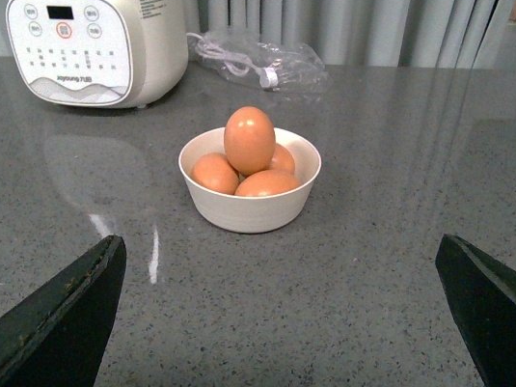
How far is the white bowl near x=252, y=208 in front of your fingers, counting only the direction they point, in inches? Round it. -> 6 inches
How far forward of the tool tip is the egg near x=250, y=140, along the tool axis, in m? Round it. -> 0.20 meters
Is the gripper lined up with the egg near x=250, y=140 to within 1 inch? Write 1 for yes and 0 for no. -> 0
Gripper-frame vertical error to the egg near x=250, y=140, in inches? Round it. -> 3 inches down
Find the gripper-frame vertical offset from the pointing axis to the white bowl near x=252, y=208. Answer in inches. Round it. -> 4 inches down
